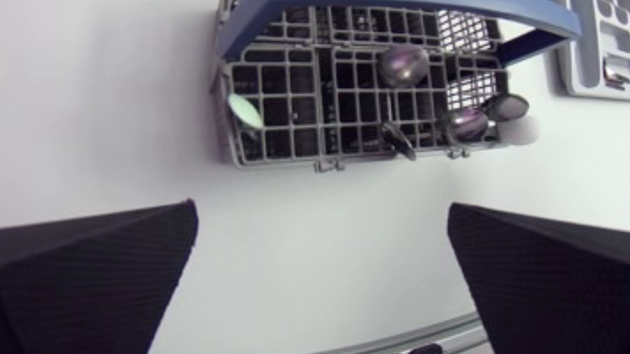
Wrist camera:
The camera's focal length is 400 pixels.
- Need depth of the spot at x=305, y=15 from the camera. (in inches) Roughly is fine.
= 9
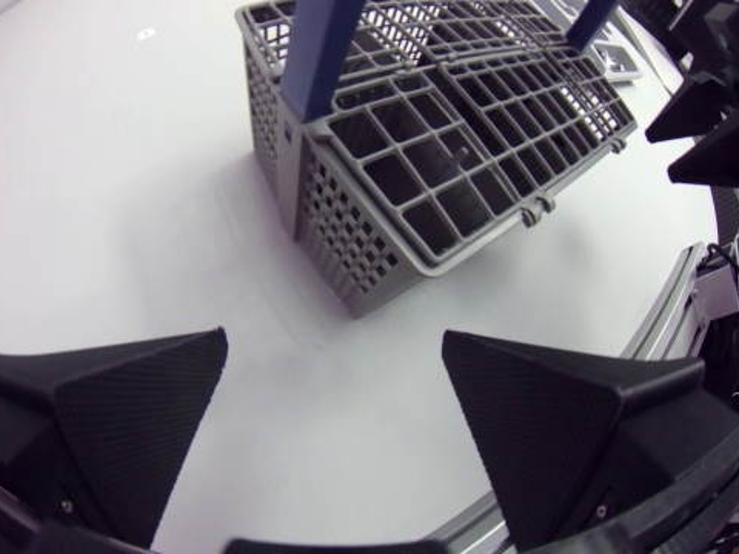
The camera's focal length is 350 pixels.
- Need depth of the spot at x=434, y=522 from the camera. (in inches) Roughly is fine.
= 8
